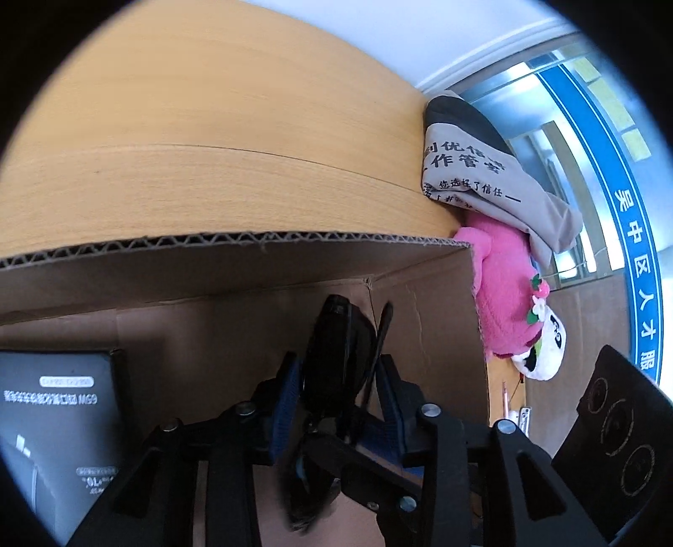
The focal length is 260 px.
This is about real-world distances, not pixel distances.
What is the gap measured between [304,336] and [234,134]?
153 mm

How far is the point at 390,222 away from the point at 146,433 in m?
0.255

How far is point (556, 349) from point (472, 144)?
16.50 inches

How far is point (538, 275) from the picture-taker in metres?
0.237

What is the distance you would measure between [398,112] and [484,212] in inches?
8.80

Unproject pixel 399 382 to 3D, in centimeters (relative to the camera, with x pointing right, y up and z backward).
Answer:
(2.5, -3.6, -9.7)

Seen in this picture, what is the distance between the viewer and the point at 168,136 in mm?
120

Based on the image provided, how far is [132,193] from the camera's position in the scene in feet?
0.335

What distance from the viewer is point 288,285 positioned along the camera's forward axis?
14.7 cm

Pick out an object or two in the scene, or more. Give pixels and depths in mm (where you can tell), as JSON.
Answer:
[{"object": "black product box", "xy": [55, 425]}, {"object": "yellow wooden table", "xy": [189, 126], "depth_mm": 130}, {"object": "pink plush toy", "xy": [505, 295], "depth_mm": 263}, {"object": "panda plush", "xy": [543, 354], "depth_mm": 375}, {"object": "open cardboard box", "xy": [236, 248], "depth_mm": 57}, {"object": "grey printed cloth bag", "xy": [475, 168], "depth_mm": 287}]

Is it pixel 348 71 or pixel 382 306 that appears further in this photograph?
pixel 348 71

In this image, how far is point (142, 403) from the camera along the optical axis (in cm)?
8.4

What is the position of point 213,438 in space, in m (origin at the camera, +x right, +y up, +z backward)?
(-0.041, -0.048, -0.068)

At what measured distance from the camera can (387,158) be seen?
0.277 m

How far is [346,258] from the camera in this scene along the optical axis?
98 mm

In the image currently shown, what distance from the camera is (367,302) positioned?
0.619 ft

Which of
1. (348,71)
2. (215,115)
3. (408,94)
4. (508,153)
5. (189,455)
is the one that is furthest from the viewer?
(408,94)

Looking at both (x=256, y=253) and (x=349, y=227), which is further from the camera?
(x=349, y=227)
